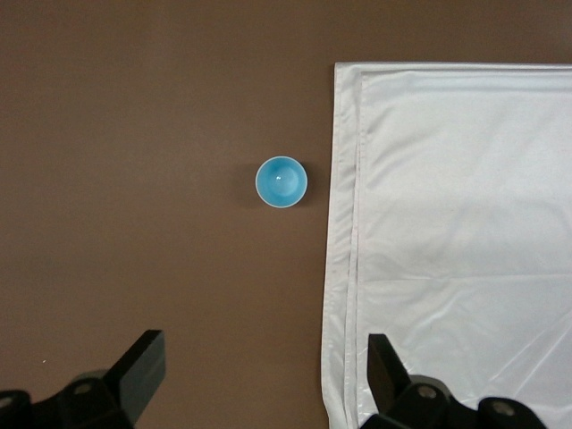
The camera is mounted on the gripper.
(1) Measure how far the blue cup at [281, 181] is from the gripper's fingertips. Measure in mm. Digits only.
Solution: 450
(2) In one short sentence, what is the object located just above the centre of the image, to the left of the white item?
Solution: It is a small, round blue cup or bowl.
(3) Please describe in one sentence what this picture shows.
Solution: The picture shows a small blue cup or bowl on a brown surface beside a folded white cloth, with two black gripper fingers visible at the bottom edge.
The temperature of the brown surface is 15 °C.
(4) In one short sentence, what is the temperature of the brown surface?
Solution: The temperature of the brown surface is 15 °C.
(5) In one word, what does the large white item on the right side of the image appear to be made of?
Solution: Fabric
